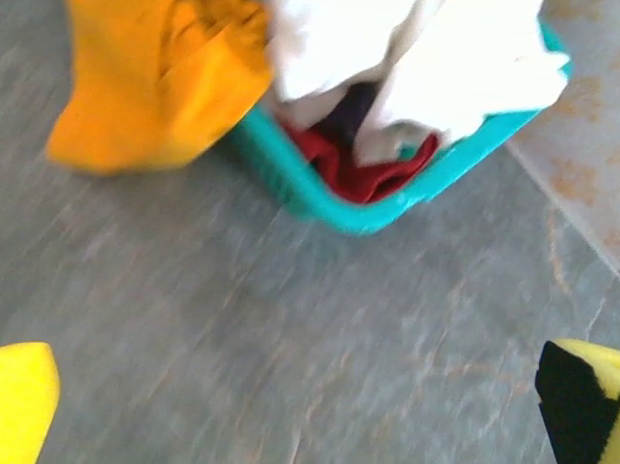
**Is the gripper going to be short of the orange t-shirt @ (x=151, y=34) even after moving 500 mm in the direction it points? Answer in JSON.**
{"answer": false}

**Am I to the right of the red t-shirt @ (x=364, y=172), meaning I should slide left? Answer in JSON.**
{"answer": false}

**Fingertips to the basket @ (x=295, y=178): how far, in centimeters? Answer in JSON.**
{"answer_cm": 17.3}

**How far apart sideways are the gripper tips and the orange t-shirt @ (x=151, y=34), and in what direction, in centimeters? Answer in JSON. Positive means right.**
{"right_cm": -8.2}

